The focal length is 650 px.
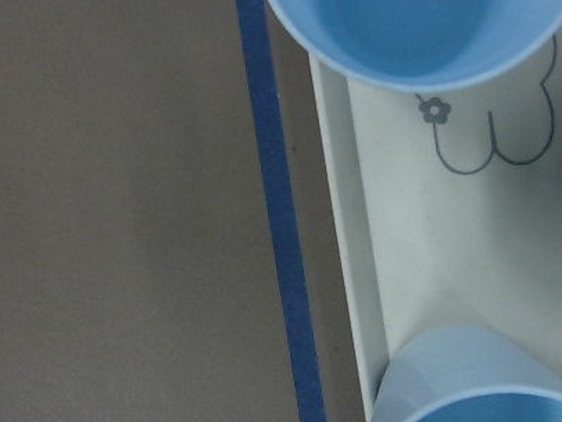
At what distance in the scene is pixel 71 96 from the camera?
23.7 centimetres

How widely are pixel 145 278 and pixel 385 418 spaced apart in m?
0.110

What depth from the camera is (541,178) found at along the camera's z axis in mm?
217

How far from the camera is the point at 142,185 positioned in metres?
0.238

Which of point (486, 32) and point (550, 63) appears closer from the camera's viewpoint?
point (486, 32)

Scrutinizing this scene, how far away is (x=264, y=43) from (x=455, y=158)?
79mm

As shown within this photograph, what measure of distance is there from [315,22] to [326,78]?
36 mm

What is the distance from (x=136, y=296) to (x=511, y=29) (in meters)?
0.158

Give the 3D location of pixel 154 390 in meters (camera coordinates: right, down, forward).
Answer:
(-0.046, 0.066, 0.246)

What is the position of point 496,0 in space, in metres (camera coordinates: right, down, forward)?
(0.066, -0.064, 0.190)

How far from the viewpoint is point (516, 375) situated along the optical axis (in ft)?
0.519

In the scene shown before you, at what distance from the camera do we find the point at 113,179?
239 millimetres

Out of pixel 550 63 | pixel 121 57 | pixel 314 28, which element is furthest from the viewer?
pixel 121 57

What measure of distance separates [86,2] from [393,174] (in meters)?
0.124

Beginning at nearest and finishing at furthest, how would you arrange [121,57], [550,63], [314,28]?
[314,28]
[550,63]
[121,57]

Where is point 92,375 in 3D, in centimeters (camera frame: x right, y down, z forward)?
(-6.9, 6.1, 24.8)

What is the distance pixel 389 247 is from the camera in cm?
22.7

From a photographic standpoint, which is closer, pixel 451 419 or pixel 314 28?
pixel 314 28

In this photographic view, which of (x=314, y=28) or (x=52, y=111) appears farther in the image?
(x=52, y=111)

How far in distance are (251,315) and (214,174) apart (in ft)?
0.174

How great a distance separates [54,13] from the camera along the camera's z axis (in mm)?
235

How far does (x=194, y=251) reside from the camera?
0.238m

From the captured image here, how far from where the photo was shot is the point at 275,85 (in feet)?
0.749
